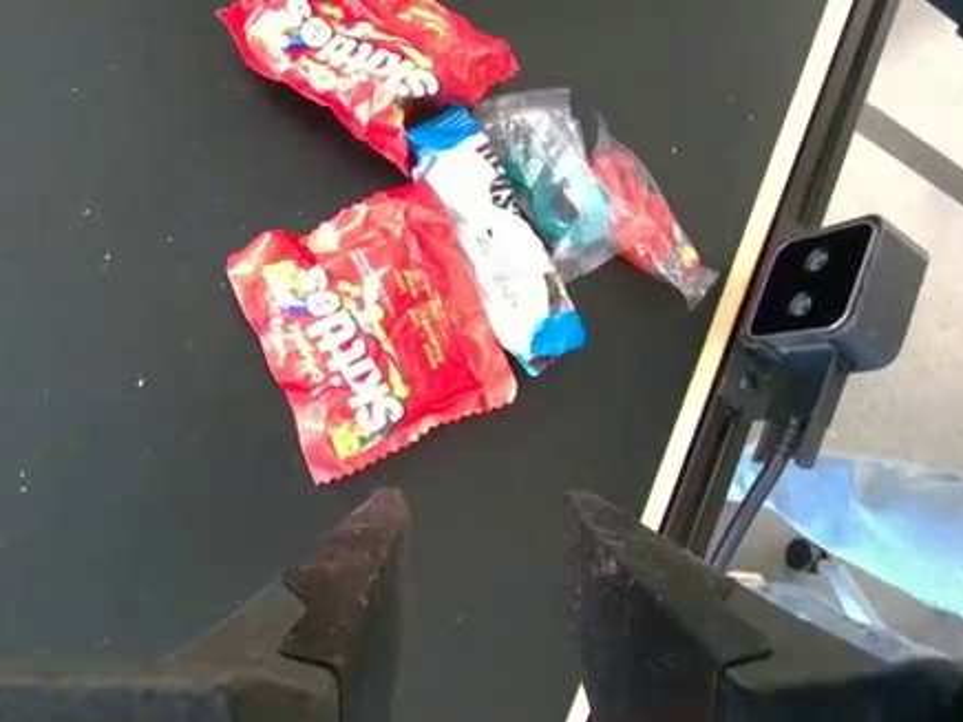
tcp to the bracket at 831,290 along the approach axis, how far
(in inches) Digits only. 5.6
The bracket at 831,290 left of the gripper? nope
